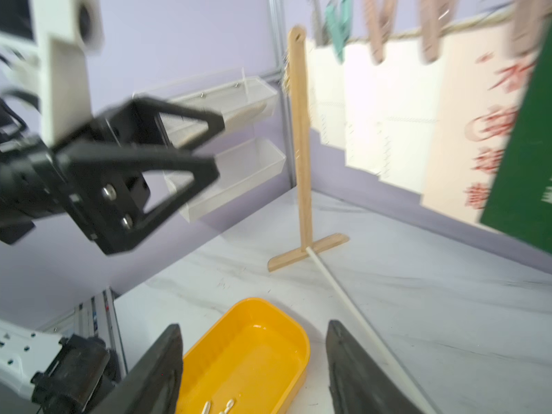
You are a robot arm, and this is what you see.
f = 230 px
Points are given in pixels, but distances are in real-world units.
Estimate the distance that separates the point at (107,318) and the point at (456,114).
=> 28.9 in
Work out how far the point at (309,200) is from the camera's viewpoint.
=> 20.7 in
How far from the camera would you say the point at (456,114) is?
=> 7.9 in
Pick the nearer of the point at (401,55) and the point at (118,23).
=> the point at (401,55)
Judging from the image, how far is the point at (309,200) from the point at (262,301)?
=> 8.8 in
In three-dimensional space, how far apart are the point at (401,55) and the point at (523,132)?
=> 4.4 in
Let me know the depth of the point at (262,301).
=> 17.5 in
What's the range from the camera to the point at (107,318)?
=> 21.2 in
